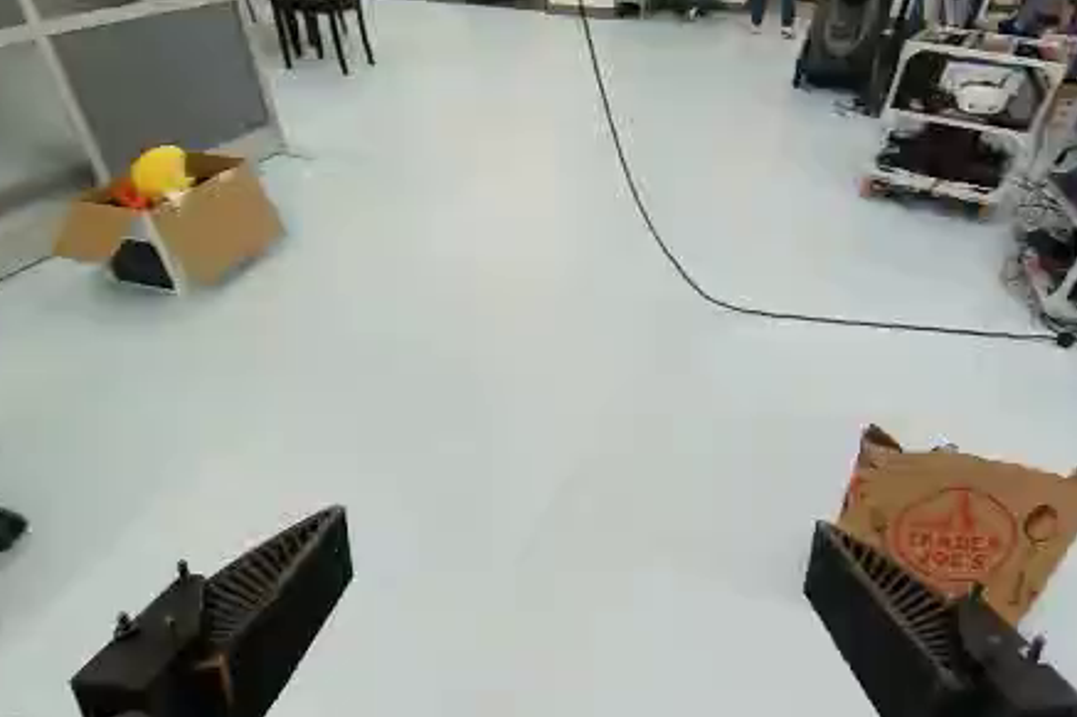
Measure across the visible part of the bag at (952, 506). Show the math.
True size ≈ 36.0 cm
Endpoints: (853, 468), (1067, 551)
Size in pixels = √((1067 − 853)² + (551 − 468)²) = 230 px
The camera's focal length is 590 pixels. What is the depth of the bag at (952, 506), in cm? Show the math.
Distance from the camera = focal length × true size / size in pixels = 590 × 36.0 / 230 = 92.3 cm
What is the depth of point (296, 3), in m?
3.784
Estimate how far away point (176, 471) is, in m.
1.292
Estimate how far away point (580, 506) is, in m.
1.273
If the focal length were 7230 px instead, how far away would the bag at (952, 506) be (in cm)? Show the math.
Distance from the camera = focal length × true size / size in pixels = 7230 × 36.0 / 230 = 1131.7 cm
